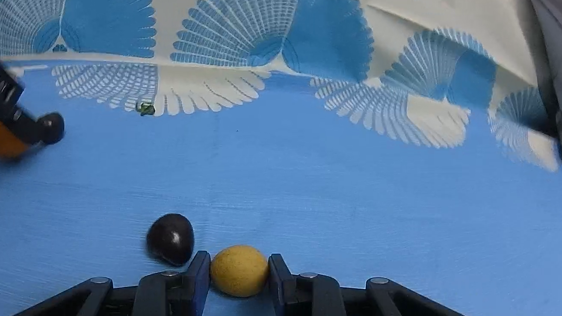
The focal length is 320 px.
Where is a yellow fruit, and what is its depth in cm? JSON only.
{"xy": [240, 270], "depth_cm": 13.3}
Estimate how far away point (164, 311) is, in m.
0.075
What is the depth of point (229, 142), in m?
0.261
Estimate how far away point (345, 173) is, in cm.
24.9
